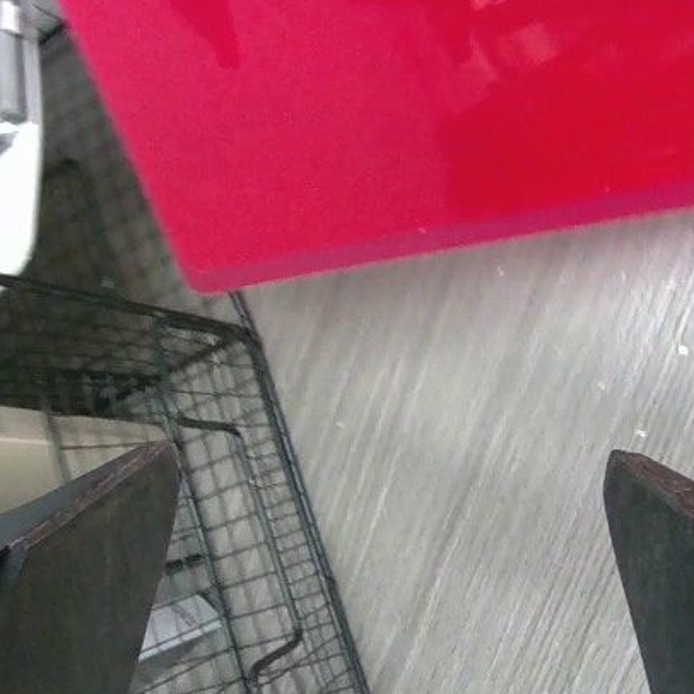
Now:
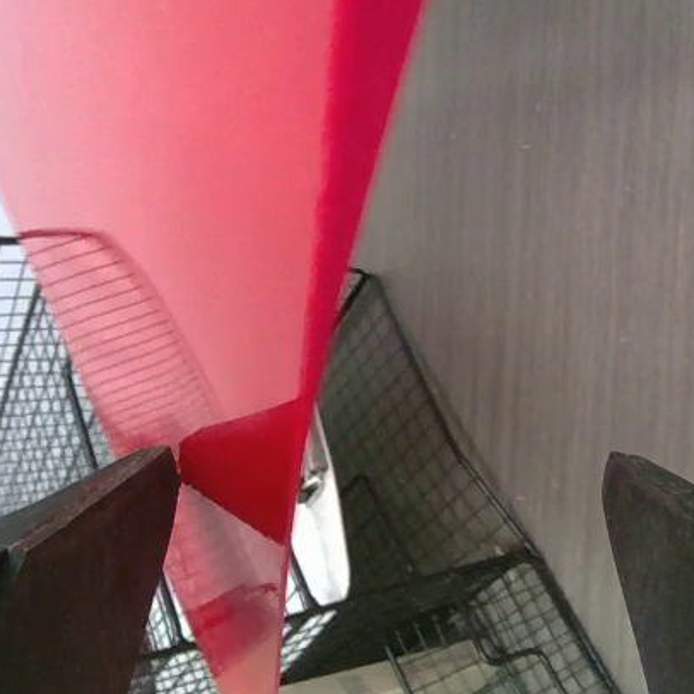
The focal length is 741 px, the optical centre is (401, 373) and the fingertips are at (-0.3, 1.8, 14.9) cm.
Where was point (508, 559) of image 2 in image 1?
[224, 330]
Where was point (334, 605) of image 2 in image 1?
out of view
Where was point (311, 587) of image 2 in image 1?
out of view
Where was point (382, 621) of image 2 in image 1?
[46, 353]
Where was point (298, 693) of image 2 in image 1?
out of view
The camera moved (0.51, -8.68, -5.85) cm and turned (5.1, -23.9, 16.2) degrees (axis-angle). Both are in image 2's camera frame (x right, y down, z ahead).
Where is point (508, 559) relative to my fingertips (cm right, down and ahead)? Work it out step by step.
In image 1: (224, 330)
Lens distortion: small
Without the rotation = (224, 330) rotated by (-5.1, 23.9, -16.2) degrees = (538, 403)
Parallax in y = 403 − 559 = -156 px
Pixels from centre = 403 − 373 = 30 px
Depth = (focal length × move down − pixels from centre × move ahead) ÷ parallax = (741 × (-8.68) − 30 × (-5.85)) ÷ (-156) = (-6431.88 − (-175.5)) ÷ (-156) = -6256.38 ÷ (-156) = 40.1 cm
Right of the camera = (x − centre x) × depth ÷ focal length = (508 − 401) × 40.1 ÷ 741 = 5.8 cm
Down from the camera = (y − centre y) × depth ÷ focal length = (559 − 373) × 40.1 ÷ 741 = 10.1 cm
From the fingertips = (right, down, depth) − fingertips = (5.8, 10.1, 40.1) − (-0.3, 1.8, 14.9) = (6.1, 8.3, 25.2) cm
Would closing now pinch that exact spot? no
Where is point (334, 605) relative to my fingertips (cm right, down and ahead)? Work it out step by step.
In image 1: out of view, so can't triangulate
Estimated depth ≈ 32.1 cm
Right of the camera = (x − centre x) × depth ÷ focal length = (334 − 401) × 32.1 ÷ 741 = -2.9 cm
Down from the camera = (y − centre y) × depth ÷ focal length = (605 − 373) × 32.1 ÷ 741 = 10.1 cm
From the fingertips = (right, down, depth) − fingertips = (-2.9, 10.1, 32.1) − (-0.3, 1.8, 14.9) = (-2.6, 8.3, 17.2) cm
Would closing now pinch that exact spot? no
